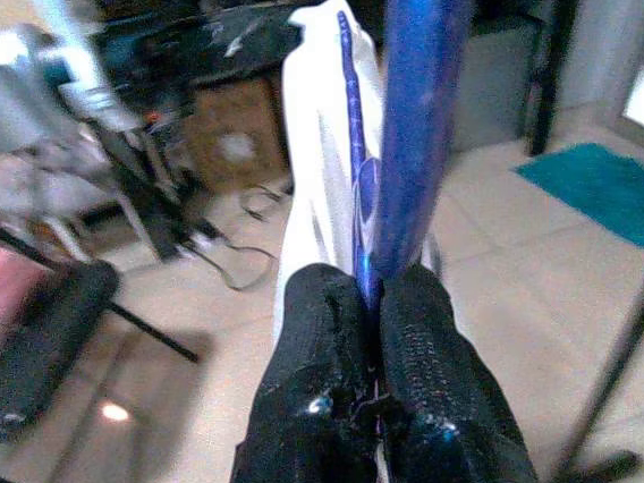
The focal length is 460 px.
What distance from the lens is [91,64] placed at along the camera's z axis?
23.2 cm

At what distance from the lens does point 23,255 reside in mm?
966

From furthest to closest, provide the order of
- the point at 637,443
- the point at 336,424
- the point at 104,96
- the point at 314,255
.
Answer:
the point at 637,443 > the point at 104,96 > the point at 314,255 > the point at 336,424

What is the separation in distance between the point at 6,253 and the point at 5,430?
1.135 ft

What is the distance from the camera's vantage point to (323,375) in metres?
0.06

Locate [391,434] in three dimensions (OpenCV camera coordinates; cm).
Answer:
(1.0, 2.6, 6.1)

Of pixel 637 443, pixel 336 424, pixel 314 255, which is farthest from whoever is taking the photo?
pixel 637 443

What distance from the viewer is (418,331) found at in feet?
0.23

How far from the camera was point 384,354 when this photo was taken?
2.75 inches

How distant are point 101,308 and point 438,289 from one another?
950mm

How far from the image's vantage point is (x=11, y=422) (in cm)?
74.5

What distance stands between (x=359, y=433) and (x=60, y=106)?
0.26m

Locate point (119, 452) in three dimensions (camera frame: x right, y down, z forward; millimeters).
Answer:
(-437, 456, 980)

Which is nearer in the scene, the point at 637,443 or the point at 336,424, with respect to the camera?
the point at 336,424

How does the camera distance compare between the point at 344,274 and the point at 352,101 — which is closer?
the point at 344,274

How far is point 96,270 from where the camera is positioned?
0.94m

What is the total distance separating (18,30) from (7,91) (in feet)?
0.10

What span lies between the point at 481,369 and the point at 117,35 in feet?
0.79

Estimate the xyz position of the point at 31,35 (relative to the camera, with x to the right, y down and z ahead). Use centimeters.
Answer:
(-14.8, -10.5, 23.4)

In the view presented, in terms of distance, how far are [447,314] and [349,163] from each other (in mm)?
70

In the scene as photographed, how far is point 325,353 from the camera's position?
67mm

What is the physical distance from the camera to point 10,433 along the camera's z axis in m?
0.74
